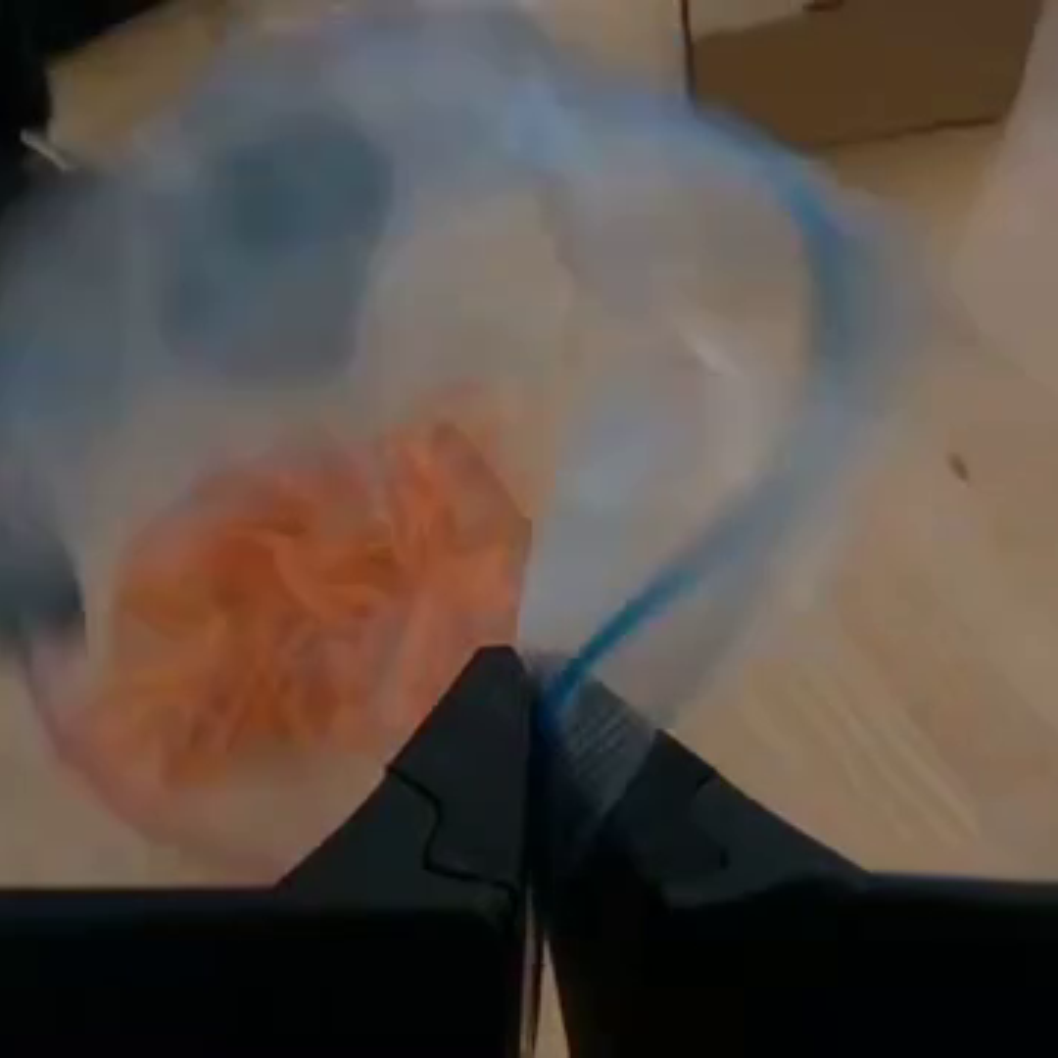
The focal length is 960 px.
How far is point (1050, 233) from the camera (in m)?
0.29
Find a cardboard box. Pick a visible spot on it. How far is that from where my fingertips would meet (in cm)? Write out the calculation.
Where the fingertips would meet: pixel (514, 694), depth: about 10.9 cm
Cardboard box: pixel (841, 72), depth: about 30.7 cm
Forward = object depth - fingertip depth = 30.7 - 10.9 = 19.8 cm
Right of the fingertips: about 12.6 cm
Down from the fingertips: about -16.8 cm
Total distance = sqrt(forward^2 + right^2 + down^2) = sqrt(19.8^2 + 12.6^2 + (-16.8)^2) = 28.9 cm
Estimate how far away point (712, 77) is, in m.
0.31
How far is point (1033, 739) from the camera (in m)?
0.23
